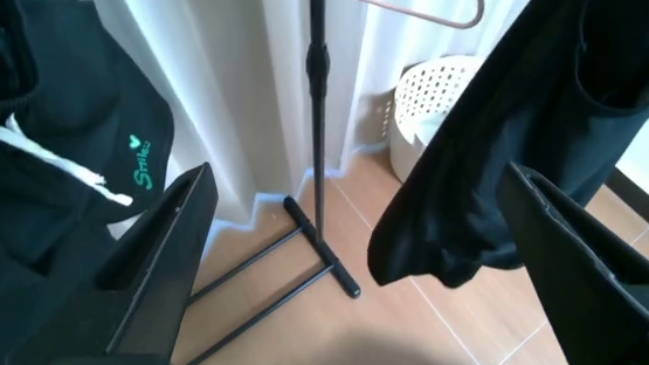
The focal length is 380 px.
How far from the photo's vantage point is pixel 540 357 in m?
1.087

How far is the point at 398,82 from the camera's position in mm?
1138

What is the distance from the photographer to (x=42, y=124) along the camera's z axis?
0.343 metres

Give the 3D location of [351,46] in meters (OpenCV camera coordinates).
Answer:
(0.061, -0.310, 0.877)

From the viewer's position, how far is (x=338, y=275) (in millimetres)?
1174

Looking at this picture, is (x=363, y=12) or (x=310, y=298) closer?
(x=363, y=12)

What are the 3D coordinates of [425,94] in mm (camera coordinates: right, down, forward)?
(351, -309, 1339)

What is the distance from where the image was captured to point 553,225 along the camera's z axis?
0.119m

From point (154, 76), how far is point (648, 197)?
4.985 ft

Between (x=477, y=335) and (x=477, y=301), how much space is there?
101 mm

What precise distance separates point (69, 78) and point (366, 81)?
33.57 inches

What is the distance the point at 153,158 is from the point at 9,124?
374 mm

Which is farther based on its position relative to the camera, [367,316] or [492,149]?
[367,316]

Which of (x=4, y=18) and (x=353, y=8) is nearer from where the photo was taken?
(x=4, y=18)

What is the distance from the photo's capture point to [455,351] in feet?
3.580

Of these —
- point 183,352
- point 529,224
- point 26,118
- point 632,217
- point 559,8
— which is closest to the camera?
point 529,224

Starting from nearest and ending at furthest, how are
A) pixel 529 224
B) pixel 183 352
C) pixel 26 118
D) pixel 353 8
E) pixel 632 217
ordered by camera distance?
pixel 529 224
pixel 26 118
pixel 353 8
pixel 183 352
pixel 632 217

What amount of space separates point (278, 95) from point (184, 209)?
738 millimetres

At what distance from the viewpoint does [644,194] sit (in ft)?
4.146

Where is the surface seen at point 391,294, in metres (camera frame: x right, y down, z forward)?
(0.205, 0.345, 1.170)

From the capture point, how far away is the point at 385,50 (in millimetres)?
1021

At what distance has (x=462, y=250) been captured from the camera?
17.74 inches

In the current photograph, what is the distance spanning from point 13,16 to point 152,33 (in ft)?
0.855
